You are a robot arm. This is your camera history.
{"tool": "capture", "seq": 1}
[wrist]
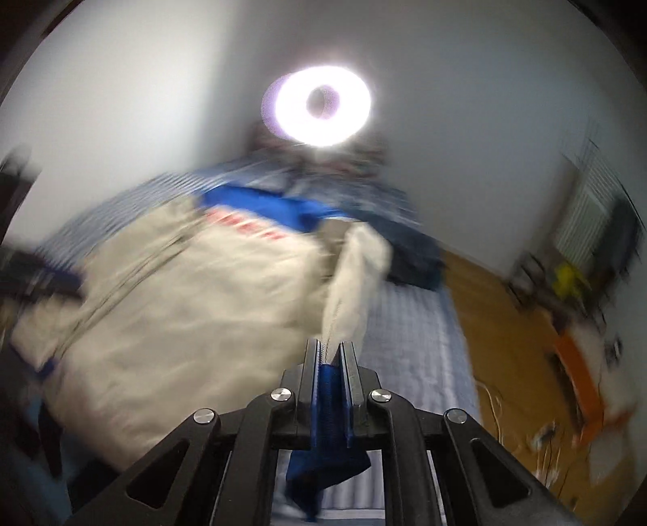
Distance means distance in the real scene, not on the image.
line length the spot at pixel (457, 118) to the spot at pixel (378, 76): 0.64 m
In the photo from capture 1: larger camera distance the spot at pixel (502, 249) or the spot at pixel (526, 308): the spot at pixel (502, 249)
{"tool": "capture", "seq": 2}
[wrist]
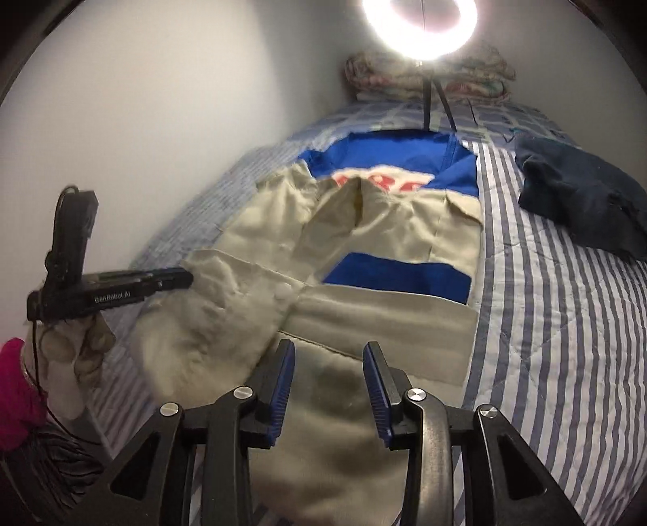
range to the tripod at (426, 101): 0.48 m
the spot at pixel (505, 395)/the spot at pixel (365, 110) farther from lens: the spot at pixel (365, 110)
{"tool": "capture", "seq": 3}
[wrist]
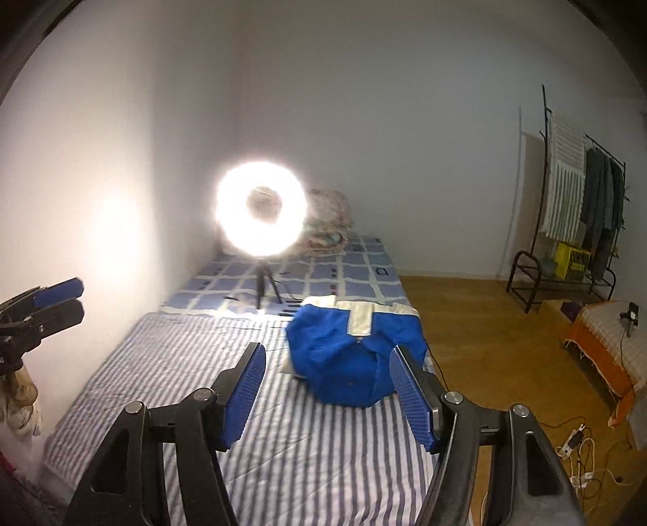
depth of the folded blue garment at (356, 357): 0.52 m
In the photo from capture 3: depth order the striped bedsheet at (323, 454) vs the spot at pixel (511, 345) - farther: the spot at pixel (511, 345)
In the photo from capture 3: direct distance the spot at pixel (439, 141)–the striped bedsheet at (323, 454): 1.90 m
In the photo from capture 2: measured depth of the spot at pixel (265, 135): 0.66 m
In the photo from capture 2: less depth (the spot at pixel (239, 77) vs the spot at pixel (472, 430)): the spot at pixel (472, 430)
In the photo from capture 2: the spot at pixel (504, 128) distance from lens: 0.51 m
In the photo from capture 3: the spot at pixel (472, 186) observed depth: 1.56 m
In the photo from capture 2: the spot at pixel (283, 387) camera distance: 0.09 m
